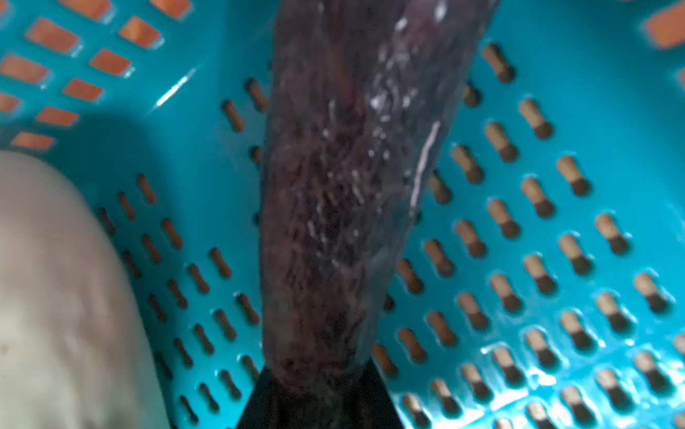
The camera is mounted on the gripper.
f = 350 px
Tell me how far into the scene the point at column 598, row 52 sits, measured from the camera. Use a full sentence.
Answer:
The range from the camera to the point at column 598, row 52 is 77 mm.
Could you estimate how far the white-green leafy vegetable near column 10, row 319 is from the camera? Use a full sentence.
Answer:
The camera depth at the white-green leafy vegetable near column 10, row 319 is 69 mm.
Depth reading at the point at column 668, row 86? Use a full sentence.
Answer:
The point at column 668, row 86 has a depth from the camera of 72 mm.
